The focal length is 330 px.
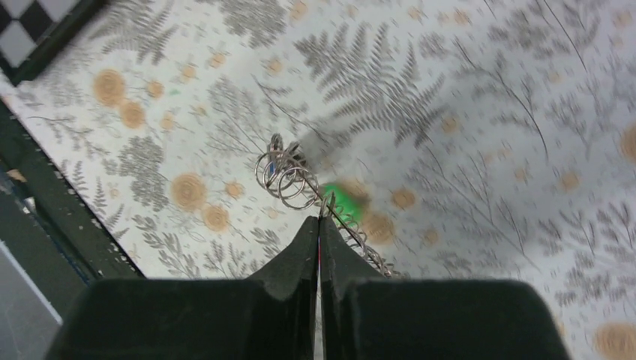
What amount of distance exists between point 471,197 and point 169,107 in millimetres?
321

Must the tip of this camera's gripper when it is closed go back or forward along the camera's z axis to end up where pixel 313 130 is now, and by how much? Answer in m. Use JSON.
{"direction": "forward", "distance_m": 0.174}

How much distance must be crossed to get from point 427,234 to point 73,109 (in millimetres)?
412

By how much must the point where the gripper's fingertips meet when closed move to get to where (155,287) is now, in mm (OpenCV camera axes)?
(-16, -7, -116)

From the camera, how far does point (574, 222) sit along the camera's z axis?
0.29 metres

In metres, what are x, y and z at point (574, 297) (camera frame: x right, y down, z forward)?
(0.235, 0.106, 0.297)

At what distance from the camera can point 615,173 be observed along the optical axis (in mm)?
283

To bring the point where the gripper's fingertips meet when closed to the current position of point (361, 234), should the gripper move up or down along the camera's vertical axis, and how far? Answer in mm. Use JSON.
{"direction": "down", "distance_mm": 32}

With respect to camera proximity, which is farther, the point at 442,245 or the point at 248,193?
the point at 248,193

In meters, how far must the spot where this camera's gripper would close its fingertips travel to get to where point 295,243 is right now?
0.04

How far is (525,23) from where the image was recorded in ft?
0.93

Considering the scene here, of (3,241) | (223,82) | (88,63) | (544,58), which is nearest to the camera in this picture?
(544,58)

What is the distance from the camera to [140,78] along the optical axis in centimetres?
34.9

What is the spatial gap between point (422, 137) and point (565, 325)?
221 millimetres

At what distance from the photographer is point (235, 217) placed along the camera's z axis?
345mm

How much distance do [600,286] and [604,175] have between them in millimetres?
102

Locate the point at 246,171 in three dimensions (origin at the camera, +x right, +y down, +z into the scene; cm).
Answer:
(-7.8, -1.3, 33.9)

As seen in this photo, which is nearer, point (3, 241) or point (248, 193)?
point (248, 193)

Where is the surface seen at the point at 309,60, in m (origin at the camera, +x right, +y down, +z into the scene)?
(-0.012, -0.121, 0.318)

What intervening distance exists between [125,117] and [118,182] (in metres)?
0.07

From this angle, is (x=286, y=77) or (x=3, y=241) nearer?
(x=286, y=77)

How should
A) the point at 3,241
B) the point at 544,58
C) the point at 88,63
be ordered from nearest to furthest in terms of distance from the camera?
the point at 544,58
the point at 88,63
the point at 3,241

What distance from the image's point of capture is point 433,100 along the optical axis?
303mm

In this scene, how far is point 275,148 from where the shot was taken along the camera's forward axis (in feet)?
1.08

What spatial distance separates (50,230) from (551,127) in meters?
0.55

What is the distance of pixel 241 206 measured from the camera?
13.51 inches

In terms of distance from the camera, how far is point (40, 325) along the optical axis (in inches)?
15.66
